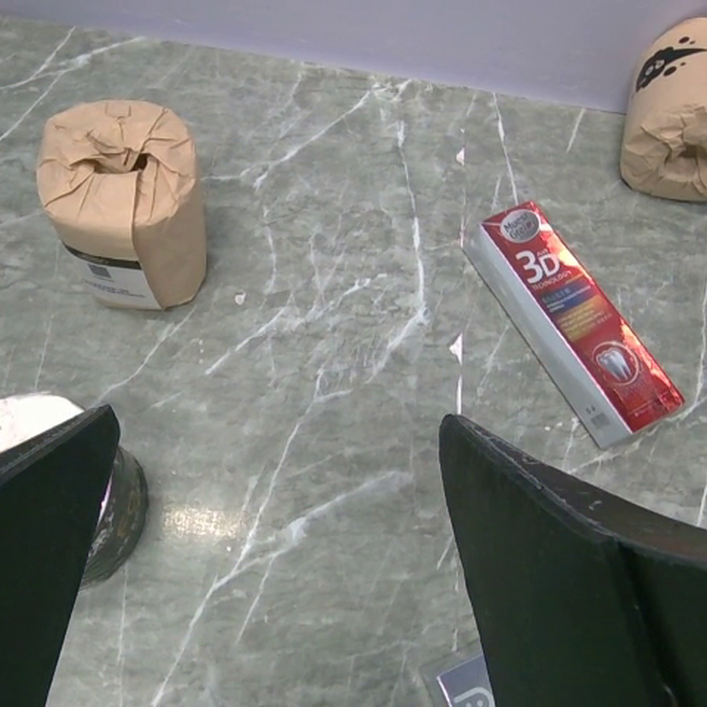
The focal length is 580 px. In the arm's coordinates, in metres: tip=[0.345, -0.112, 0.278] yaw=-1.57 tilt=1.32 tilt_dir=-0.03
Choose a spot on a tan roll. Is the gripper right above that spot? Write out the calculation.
Tan roll: at (118, 168)
Going straight down, the gripper lands at: (244, 547)
Offset right in the image ≈ -0.096 m
Offset up in the image ≈ 0.216 m
Image right, in the arm's axes = (cos(yaw), sin(yaw)) = (cos(-1.57), sin(-1.57)) = (0.001, -1.000)
Image up, in the arm's axes = (-sin(yaw), cos(yaw)) = (1.000, 0.001)
Move = offset right × image right + offset up × image up = -0.096 × (0.001, -1.000) + 0.216 × (1.000, 0.001) = (0.216, 0.096) m
New position = tip + move = (0.345, -0.112) + (0.216, 0.096) = (0.561, -0.016) m
Length of the move = √(0.216² + 0.096²) = 0.236 m
Lined up (within 0.02 m)? 0.236 ≥ 0.02, so no
